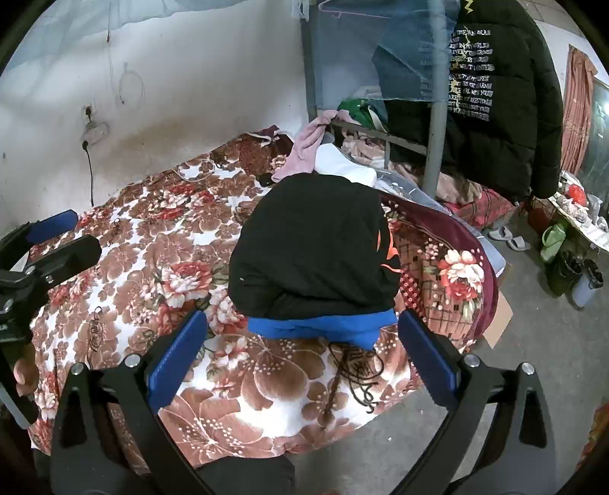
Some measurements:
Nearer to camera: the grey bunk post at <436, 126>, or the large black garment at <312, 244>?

Closer: the large black garment

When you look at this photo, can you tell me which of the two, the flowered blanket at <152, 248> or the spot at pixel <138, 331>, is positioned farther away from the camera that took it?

The flowered blanket at <152, 248>, I'd say.

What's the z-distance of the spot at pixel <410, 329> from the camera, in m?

The depth is 0.098 meters.

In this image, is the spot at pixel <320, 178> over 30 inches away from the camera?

No

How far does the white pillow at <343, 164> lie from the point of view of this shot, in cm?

Estimated at 88.0 centimeters.

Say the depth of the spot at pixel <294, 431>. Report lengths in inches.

Maybe 11.7 inches.

